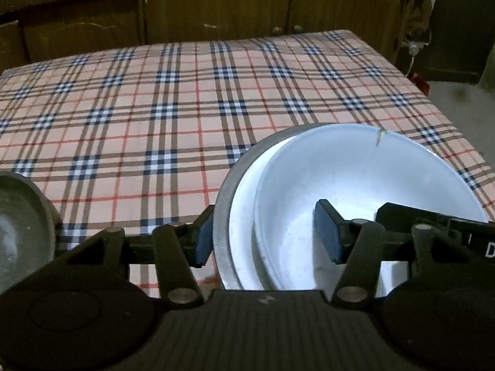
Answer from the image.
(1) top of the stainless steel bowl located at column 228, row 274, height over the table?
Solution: 14.6cm
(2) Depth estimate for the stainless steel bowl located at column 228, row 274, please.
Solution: 9.7cm
